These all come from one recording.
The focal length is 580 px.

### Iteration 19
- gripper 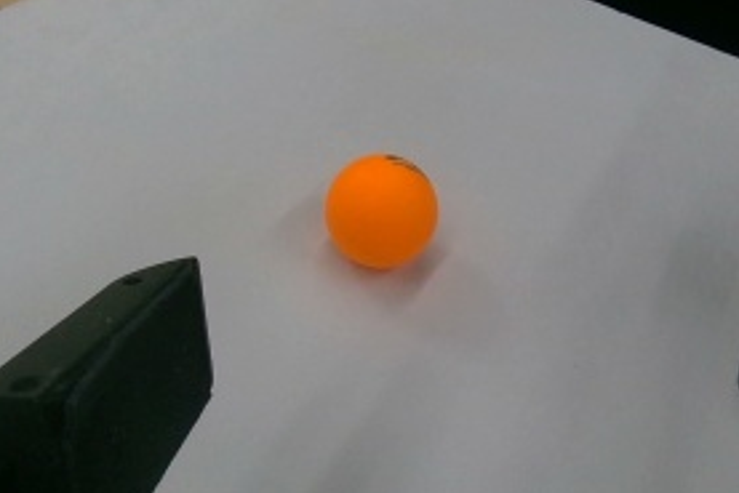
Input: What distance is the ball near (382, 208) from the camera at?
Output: It's roughly 192mm from the lens.

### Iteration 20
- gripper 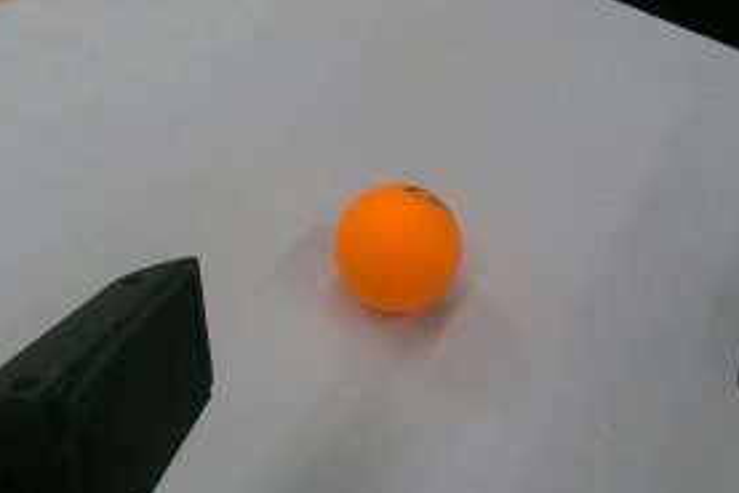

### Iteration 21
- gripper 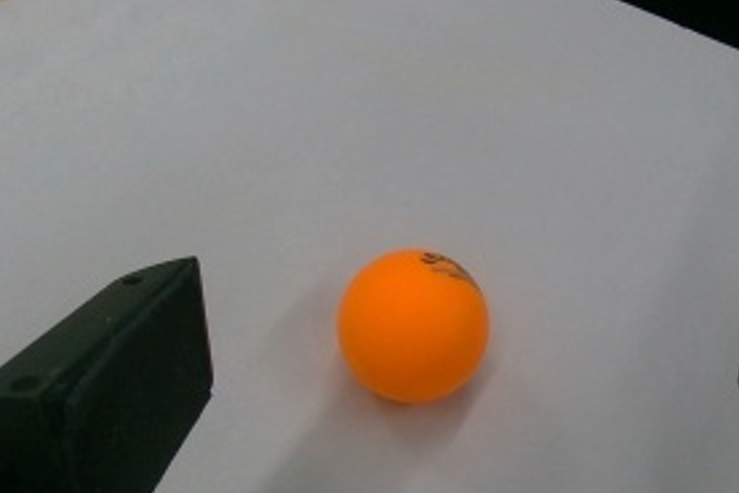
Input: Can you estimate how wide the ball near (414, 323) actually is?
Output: About 39mm, judging by the image.
